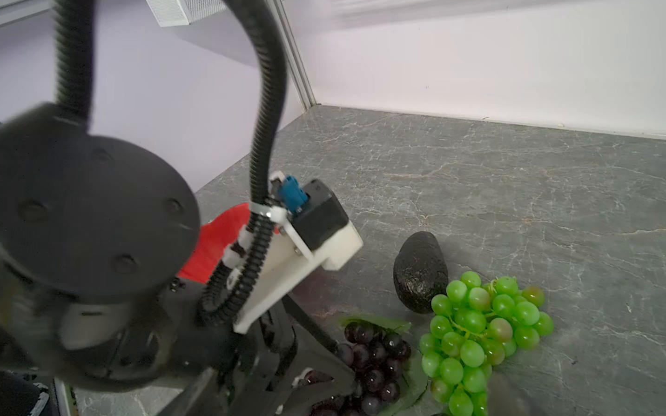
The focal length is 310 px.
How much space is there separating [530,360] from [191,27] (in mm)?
839

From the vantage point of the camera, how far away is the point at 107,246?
0.106 metres

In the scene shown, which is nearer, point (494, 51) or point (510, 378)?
point (510, 378)

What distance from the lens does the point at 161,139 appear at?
0.738 m

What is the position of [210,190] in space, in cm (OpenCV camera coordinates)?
(-27.4, -3.7, 72.3)

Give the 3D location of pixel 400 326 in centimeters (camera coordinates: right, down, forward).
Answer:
(7.4, 12.0, 33.3)

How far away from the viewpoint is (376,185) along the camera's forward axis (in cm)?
53.0

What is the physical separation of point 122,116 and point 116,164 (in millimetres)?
686

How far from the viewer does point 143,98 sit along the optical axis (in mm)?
699

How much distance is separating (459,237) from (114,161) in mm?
370

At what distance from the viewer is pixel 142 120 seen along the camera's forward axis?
2.317ft

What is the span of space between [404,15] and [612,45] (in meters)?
0.341

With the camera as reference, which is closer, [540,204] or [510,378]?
[510,378]

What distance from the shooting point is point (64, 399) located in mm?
414

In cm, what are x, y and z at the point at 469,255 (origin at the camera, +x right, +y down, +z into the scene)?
(16.7, 5.4, 36.9)

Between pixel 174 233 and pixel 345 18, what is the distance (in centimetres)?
71.3

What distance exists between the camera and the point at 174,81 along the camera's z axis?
2.386 feet

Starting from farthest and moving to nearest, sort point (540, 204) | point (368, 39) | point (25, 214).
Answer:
point (368, 39), point (540, 204), point (25, 214)

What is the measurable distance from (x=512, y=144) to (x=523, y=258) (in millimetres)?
224

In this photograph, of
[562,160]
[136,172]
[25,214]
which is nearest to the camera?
[25,214]

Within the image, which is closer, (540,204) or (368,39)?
(540,204)

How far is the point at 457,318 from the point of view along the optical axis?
27.2cm

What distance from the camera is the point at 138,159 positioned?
12.6cm
